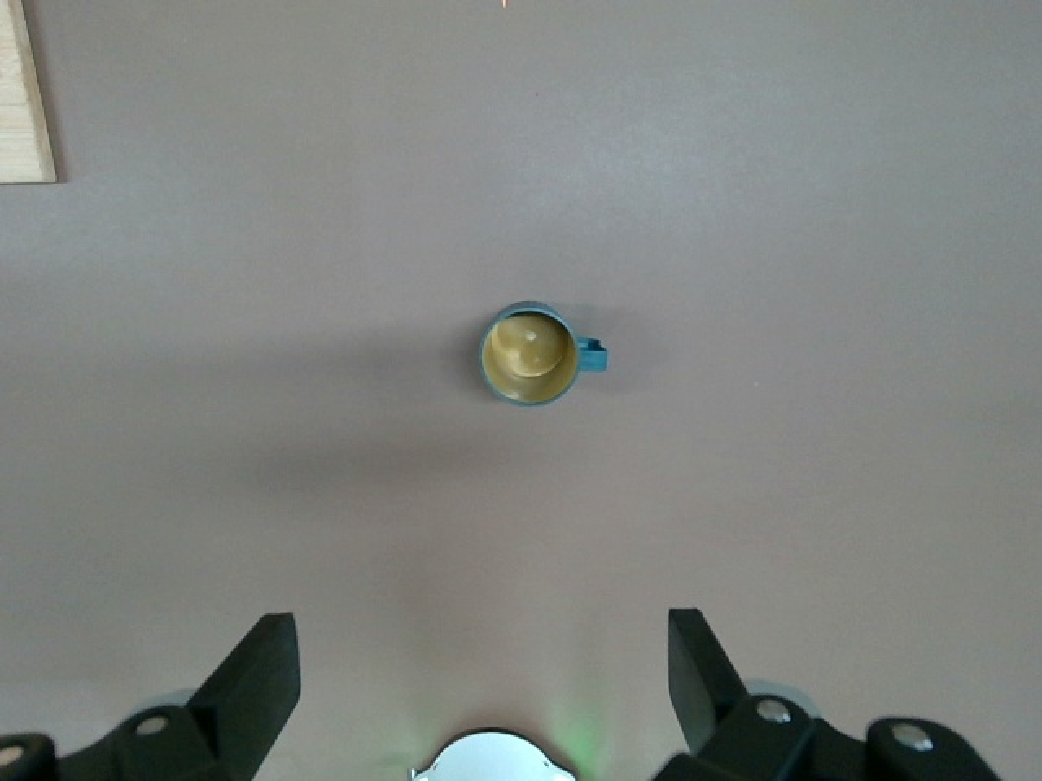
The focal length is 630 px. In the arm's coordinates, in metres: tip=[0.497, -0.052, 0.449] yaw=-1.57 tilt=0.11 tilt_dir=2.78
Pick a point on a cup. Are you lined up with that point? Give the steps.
Cup: pixel (533, 357)
Where the gripper would land: (527, 354)
Error right in the picture ≈ 0.005 m
Error up in the picture ≈ -0.002 m
Picture right, in the arm's axes = (cos(yaw), sin(yaw)) = (cos(-1.57), sin(-1.57)) = (0.001, -1.000)
Picture up, in the arm's axes = (-sin(yaw), cos(yaw)) = (1.000, 0.001)
Move = error right · picture right + error up · picture up = 0.005 · (0.001, -1.000) + (-0.002) · (1.000, 0.001) = (-0.002, -0.005) m
Target = tip + move = (0.497, -0.052) + (-0.002, -0.005) = (0.495, -0.057) m
Distance to move = √((-0.002)² + (-0.005)²) = 0.005 m
Lined up (within 0.02 m)? 0.005 < 0.02, so yes
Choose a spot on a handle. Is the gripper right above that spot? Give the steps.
Handle: pixel (591, 350)
Where the gripper would land: (527, 354)
Error right in the picture ≈ 0.059 m
Error up in the picture ≈ 0.007 m
Picture right, in the arm's axes = (cos(yaw), sin(yaw)) = (cos(-1.57), sin(-1.57)) = (0.001, -1.000)
Picture up, in the arm's axes = (-sin(yaw), cos(yaw)) = (1.000, 0.001)
Move = error right · picture right + error up · picture up = 0.059 · (0.001, -1.000) + 0.007 · (1.000, 0.001) = (0.007, -0.059) m
Target = tip + move = (0.497, -0.052) + (0.007, -0.059) = (0.504, -0.111) m
Distance to move = √(0.007² + (-0.059)²) = 0.059 m
Lined up (within 0.02 m)? 0.059 ≥ 0.02, so no
